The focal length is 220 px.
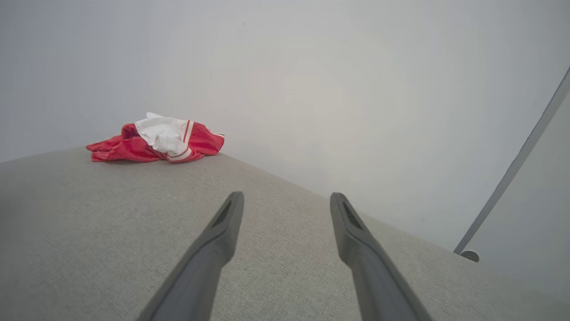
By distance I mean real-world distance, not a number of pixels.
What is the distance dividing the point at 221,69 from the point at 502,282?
86.1 cm

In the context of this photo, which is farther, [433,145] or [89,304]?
[433,145]

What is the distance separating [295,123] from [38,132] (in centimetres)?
98.8

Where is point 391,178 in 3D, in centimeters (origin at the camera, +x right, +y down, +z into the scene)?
(28.5, 5.1, 58.0)

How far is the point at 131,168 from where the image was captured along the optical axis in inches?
17.03

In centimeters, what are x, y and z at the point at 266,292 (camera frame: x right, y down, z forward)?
(-1.9, 14.6, 23.8)

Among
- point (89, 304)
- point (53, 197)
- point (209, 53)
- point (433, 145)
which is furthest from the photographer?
point (209, 53)

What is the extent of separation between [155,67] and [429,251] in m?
1.069

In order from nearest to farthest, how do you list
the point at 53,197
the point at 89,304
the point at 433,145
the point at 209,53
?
the point at 89,304 < the point at 53,197 < the point at 433,145 < the point at 209,53

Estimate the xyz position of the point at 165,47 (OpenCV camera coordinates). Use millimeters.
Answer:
(-457, -436, 838)

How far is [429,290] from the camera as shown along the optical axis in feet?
0.916

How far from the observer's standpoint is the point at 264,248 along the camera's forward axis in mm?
291

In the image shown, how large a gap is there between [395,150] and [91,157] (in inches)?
27.64

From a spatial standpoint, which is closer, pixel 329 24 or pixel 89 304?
pixel 89 304

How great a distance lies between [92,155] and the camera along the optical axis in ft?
1.432

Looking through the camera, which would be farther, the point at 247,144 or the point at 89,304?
the point at 247,144

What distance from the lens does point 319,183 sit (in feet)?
2.253

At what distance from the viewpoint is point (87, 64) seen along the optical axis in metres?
0.856

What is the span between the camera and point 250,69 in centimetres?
69.0

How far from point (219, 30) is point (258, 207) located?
24.42 inches

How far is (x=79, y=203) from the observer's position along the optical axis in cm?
32.0

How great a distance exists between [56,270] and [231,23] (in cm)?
71.1

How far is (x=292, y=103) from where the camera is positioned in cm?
65.4
